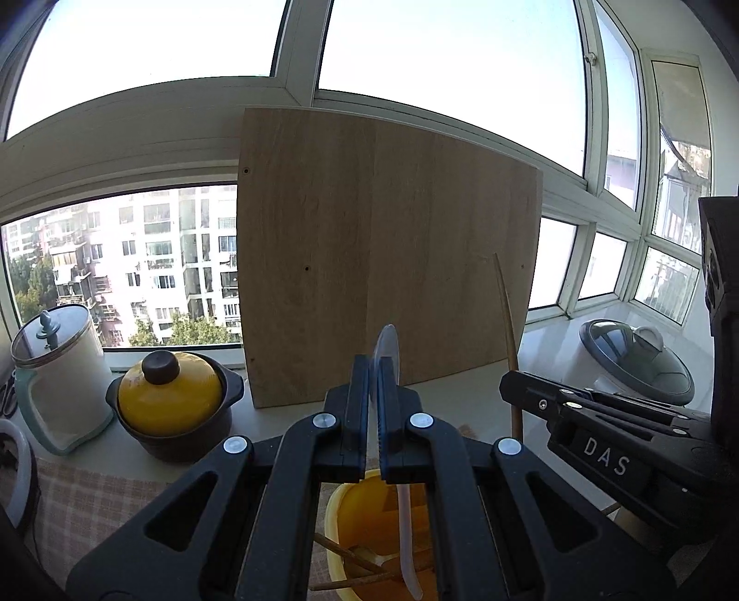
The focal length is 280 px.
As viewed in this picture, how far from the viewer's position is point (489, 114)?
49.7 cm

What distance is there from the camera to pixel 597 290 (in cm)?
100.9

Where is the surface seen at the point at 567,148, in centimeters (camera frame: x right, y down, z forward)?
(59.7, -43.3, 62.3)

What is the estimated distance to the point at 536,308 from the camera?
0.80 metres

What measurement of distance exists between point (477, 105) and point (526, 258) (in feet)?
1.12

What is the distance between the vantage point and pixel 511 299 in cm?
52.1

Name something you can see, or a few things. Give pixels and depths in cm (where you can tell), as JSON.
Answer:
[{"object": "lidded pot", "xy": [168, 407], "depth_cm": 23.6}, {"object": "pale translucent plastic spoon", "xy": [386, 352], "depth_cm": 12.6}, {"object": "yellow plastic tub", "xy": [339, 523]}]

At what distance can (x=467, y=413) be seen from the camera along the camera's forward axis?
41.0 cm

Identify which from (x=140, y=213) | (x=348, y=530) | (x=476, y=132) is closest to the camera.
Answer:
(x=348, y=530)

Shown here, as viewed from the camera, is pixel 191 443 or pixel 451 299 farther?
pixel 451 299

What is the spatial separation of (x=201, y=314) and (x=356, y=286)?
28.8 centimetres

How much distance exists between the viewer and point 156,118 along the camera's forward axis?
24.0cm

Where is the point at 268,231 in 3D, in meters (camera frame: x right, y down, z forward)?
(-0.122, -0.072, 0.323)

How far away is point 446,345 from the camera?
481mm

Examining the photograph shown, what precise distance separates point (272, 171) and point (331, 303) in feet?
0.61

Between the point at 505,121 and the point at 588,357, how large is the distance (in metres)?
0.53

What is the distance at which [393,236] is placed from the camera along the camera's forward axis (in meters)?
0.39

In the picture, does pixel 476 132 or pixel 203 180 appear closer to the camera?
pixel 203 180
